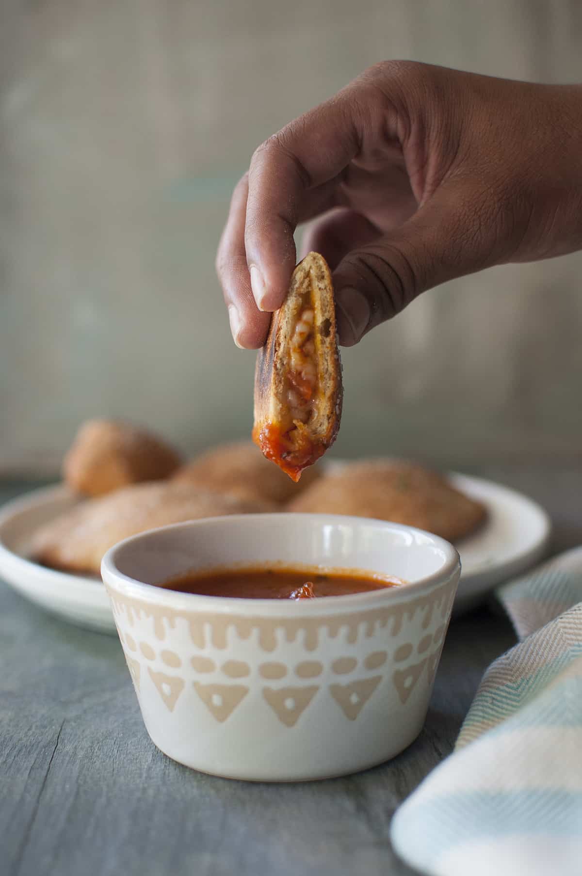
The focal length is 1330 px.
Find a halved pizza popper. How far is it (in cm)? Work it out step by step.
Position in the image: (299, 373)
Edges: (289, 476), (314, 252)
Size in pixels = √((314 - 289)² + (476 - 252)²) = 225 px
True size ≈ 7.0 cm
Distance from the camera = focal length · true size / size in pixels = 1330 · 7.0 / 225 = 41.4 cm
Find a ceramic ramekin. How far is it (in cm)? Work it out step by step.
Position in the image: (283, 647)
Edges: (122, 647), (444, 640)
Size in pixels = √((444 - 122)² + (647 - 640)²) = 322 px
True size ≈ 9.1 cm
Distance from the camera = focal length · true size / size in pixels = 1330 · 9.1 / 322 = 37.6 cm
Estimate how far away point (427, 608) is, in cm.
38.0
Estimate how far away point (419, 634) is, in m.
0.381
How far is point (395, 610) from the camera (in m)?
0.372
